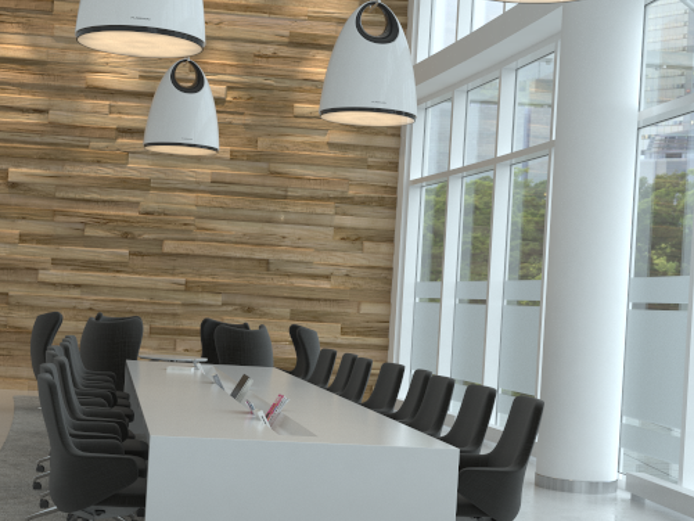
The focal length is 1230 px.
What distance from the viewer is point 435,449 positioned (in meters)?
5.97

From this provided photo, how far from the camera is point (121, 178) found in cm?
1682

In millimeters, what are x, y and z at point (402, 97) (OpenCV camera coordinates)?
(475, -1412, 10781)

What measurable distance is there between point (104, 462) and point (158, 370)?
496 centimetres

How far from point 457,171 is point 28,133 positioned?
590 cm

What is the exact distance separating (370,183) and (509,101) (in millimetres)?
3621

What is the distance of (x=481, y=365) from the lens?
1463cm

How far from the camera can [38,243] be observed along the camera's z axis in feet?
54.6

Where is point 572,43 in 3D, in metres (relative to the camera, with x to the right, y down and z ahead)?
(1.85, -1.78, 10.29)

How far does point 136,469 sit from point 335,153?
38.8ft

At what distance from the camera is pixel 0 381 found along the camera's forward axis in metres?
16.5

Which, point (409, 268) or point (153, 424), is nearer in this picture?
point (153, 424)

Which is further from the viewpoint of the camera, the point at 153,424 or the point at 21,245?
the point at 21,245

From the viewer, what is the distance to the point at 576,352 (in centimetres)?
1008

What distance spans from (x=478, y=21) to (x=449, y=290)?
3.37 metres

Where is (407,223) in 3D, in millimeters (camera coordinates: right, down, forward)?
(837, -505, 17160)

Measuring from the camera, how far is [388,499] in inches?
233

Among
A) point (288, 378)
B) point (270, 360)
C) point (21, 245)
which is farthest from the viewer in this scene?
point (21, 245)

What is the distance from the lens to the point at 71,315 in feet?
54.8

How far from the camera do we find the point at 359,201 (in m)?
17.4

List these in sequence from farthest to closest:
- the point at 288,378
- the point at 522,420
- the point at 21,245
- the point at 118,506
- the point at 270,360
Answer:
the point at 21,245 → the point at 270,360 → the point at 288,378 → the point at 522,420 → the point at 118,506

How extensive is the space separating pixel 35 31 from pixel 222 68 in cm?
261
